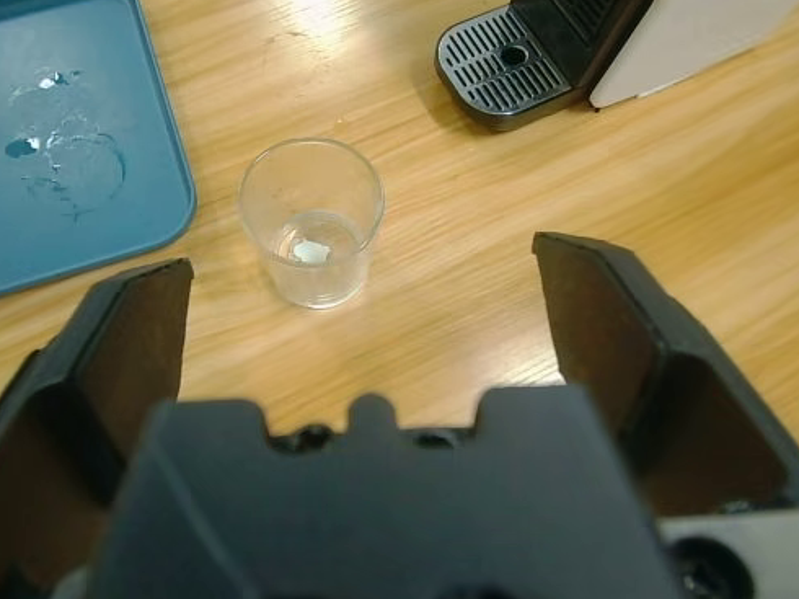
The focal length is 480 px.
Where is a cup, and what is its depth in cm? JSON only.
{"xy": [310, 222], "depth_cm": 31.8}
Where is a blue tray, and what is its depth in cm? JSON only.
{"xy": [36, 146], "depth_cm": 32.9}
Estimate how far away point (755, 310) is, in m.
0.317
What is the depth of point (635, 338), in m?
0.081
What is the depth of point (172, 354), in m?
0.112
